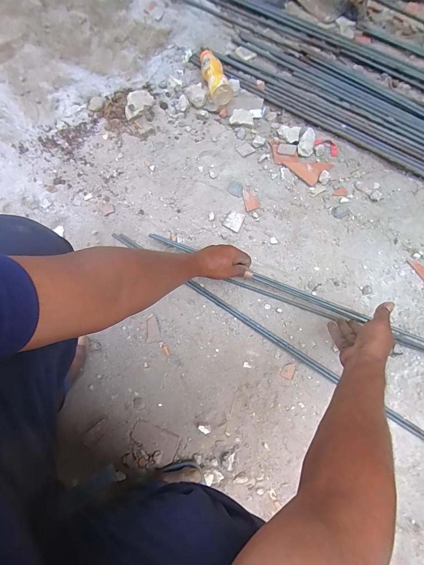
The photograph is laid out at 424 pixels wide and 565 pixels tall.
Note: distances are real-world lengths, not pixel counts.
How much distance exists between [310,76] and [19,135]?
0.831 meters

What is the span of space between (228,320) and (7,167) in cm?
69.0

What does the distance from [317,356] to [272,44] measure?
924mm

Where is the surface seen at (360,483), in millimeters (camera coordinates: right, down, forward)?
(135, 184, 258)

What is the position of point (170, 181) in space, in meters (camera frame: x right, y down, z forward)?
(-0.107, -0.260, 0.731)

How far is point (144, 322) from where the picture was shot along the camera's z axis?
652 mm

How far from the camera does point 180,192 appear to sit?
0.727 metres

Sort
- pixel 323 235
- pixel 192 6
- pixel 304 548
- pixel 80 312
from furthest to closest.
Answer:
pixel 192 6, pixel 323 235, pixel 80 312, pixel 304 548

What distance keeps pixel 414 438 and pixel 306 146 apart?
73.8cm

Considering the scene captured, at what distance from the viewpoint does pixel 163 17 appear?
0.893m

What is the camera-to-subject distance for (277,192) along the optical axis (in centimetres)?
74.6

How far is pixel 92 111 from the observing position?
75.3 cm

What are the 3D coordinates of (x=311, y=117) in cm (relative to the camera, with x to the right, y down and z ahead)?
(28.2, -46.7, 80.0)

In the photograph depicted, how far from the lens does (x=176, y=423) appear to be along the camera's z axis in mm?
608

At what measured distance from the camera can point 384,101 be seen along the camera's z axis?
80.3 cm

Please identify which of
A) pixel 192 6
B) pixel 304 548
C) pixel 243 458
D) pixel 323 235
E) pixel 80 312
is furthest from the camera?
pixel 192 6

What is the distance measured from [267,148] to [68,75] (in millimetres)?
619

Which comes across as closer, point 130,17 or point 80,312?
point 80,312

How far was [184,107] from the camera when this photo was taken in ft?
2.612

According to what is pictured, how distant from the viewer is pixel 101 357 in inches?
24.91

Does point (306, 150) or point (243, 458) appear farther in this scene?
point (306, 150)

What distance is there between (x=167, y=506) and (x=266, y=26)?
1.200 m

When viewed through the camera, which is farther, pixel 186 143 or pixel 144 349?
pixel 186 143
